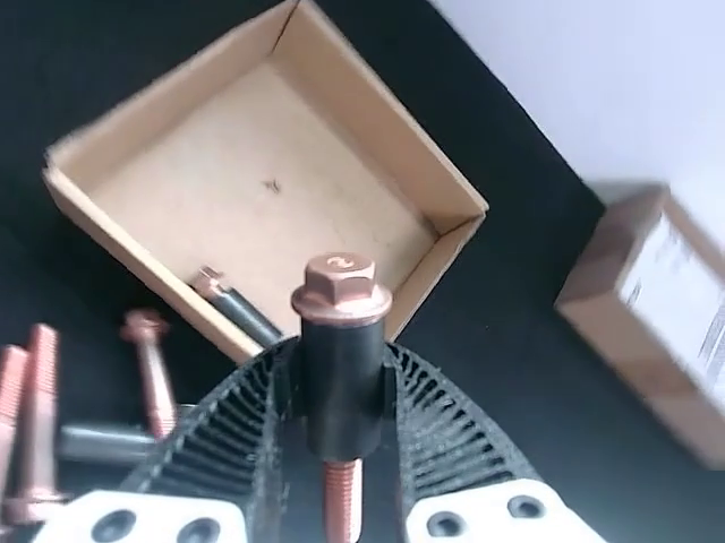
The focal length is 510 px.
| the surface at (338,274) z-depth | 10 centimeters |
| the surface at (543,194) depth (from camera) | 40 centimeters |
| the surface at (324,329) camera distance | 11 centimeters |
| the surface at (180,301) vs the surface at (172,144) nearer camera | the surface at (180,301) |
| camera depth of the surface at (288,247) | 29 centimeters |
